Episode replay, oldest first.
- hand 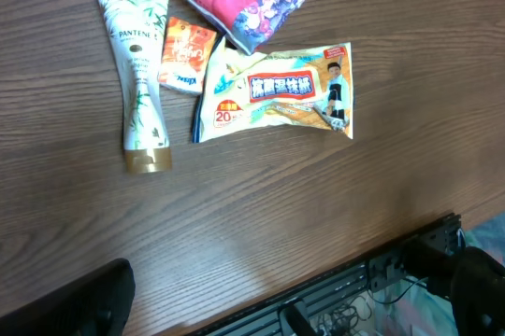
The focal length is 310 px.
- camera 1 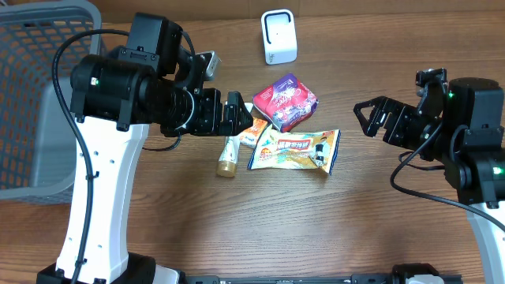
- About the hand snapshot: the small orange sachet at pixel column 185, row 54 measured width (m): 0.049
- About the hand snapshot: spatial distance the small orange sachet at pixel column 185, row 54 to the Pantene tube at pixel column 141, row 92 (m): 0.072
